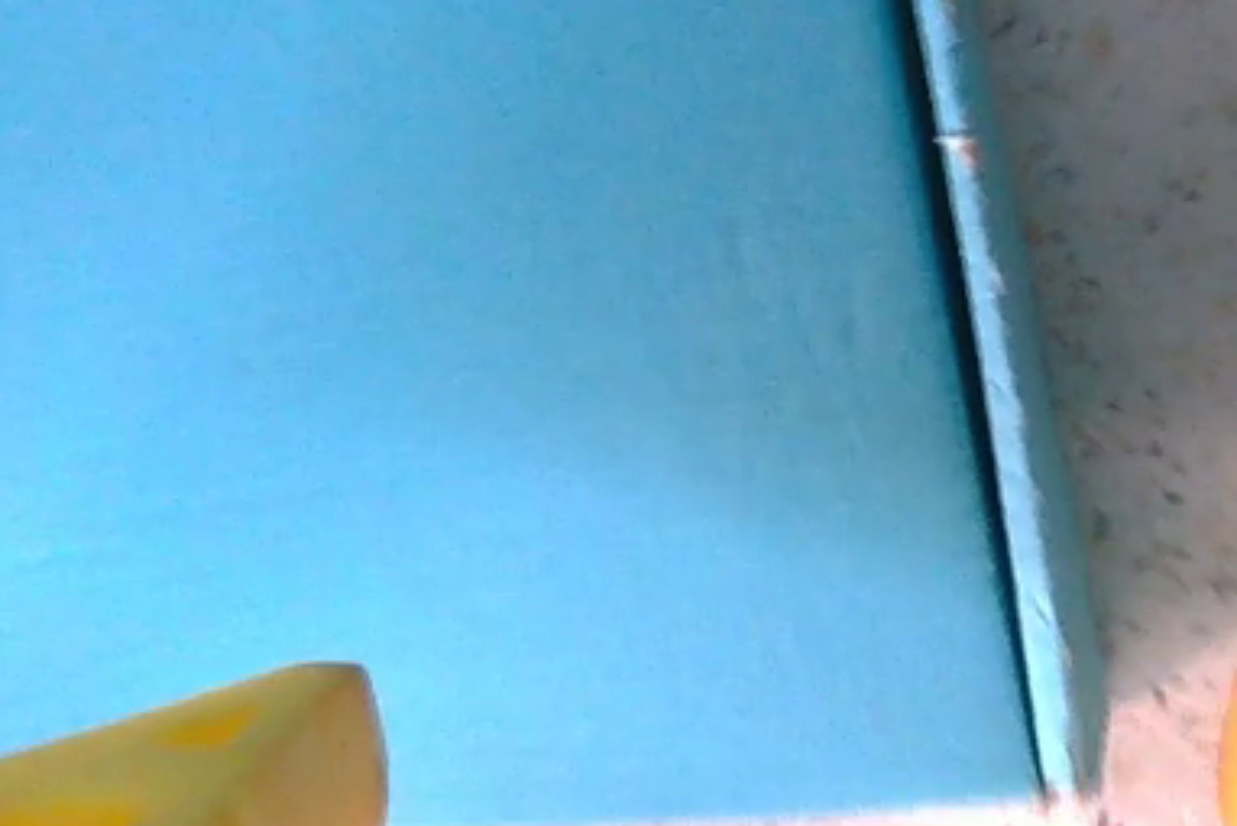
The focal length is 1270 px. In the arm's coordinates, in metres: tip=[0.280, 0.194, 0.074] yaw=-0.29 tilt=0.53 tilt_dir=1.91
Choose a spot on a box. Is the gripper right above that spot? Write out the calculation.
Box: at (383, 205)
Where the gripper would land: (915, 594)
Error right in the picture ≈ -0.061 m
Error up in the picture ≈ 0.039 m
Picture right, in the arm's axes = (cos(yaw), sin(yaw)) = (cos(-0.29), sin(-0.29)) = (0.958, -0.286)
Picture up, in the arm's axes = (-sin(yaw), cos(yaw)) = (0.286, 0.958)
Move = error right * picture right + error up * picture up = -0.061 * (0.958, -0.286) + 0.039 * (0.286, 0.958) = (-0.047, 0.055) m
Goal = tip + move = (0.280, 0.194) + (-0.047, 0.055) = (0.233, 0.249) m
Length of the move = sqrt((-0.047)^2 + 0.055^2) = 0.072 m
Lined up (within 0.02 m)? 0.072 >= 0.02, so no
